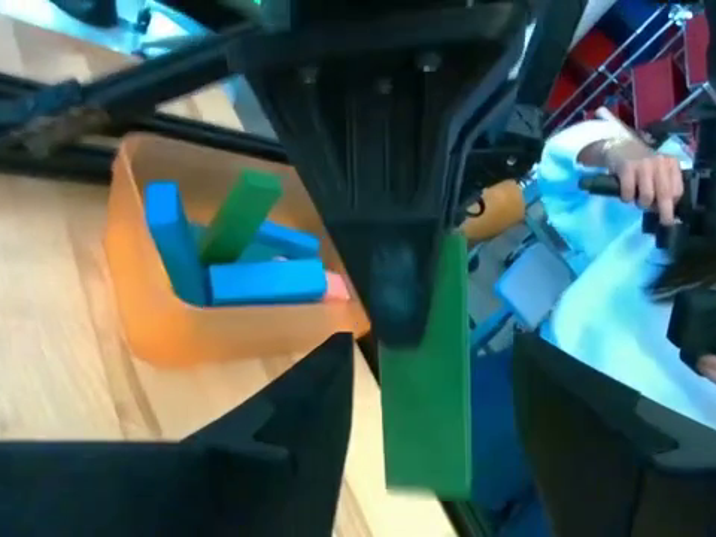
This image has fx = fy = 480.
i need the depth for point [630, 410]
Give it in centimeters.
6.7 centimeters
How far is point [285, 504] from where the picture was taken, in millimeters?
57 millimeters
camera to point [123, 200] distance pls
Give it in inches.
10.5 inches
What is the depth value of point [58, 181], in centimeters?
31.3 centimeters
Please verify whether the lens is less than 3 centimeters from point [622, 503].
no
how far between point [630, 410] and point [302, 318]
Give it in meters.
0.238 meters
